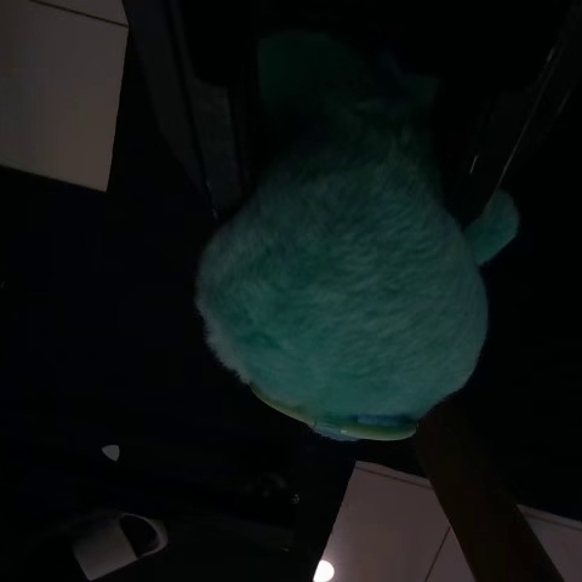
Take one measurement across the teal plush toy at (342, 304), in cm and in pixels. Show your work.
Actual span ≈ 6.2 cm
Edge pixels: (309, 424), (399, 98)
Span in pixels = √((399 − 309)² + (424 − 98)²) = 338 px
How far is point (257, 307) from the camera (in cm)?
8.2
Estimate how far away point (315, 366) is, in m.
0.08
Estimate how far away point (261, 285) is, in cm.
8.0
